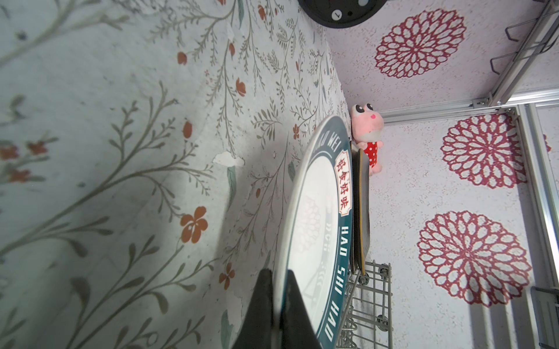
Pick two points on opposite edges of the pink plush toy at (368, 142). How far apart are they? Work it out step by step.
True size ~ 19.7 cm
Opposite edges: (365, 106), (372, 173)
Size in the image = sqrt((372 - 365)**2 + (173 - 106)**2) = 67 px
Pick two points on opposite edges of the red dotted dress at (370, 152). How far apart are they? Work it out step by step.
True size ~ 6.9 cm
Opposite edges: (370, 142), (370, 166)
Size in the image = 166 - 142 = 24 px
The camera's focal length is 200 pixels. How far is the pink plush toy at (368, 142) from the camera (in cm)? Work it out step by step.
Depth = focal length * true size / size in the image = 200 * 19.7 / 67 = 58.8 cm
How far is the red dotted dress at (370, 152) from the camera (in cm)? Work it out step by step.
Depth = focal length * true size / size in the image = 200 * 6.9 / 24 = 57.5 cm
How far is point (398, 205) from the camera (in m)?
0.600
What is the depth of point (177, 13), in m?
0.106
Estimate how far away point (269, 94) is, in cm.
18.8
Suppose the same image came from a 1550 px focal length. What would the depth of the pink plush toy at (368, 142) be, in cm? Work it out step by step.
Depth = focal length * true size / size in the image = 1550 * 19.7 / 67 = 455.7 cm
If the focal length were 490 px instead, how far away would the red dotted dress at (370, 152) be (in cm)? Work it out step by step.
Depth = focal length * true size / size in the image = 490 * 6.9 / 24 = 140.9 cm
